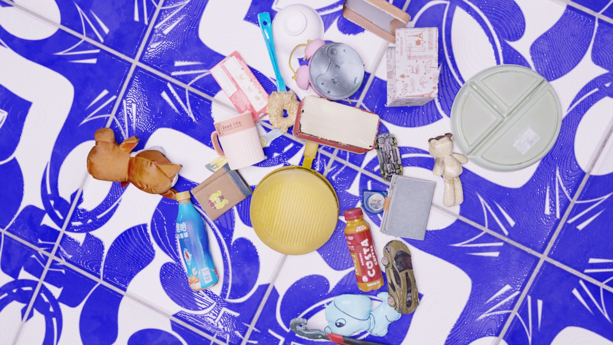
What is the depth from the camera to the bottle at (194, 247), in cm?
97.7
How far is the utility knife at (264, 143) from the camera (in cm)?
98.4
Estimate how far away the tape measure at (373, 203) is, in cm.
95.7
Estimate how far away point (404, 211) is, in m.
0.922
